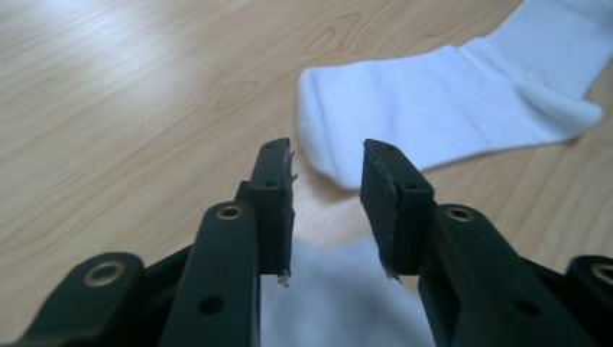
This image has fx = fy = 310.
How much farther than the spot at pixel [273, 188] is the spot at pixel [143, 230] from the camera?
6.6 centimeters

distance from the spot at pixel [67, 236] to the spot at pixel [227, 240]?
12.3 centimeters

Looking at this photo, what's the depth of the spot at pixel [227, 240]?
6.7 centimeters

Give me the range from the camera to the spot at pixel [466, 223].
7.2 centimeters

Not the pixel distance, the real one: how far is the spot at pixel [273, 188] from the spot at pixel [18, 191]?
15.2 centimeters

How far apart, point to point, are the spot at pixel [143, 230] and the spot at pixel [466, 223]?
13.7 centimeters

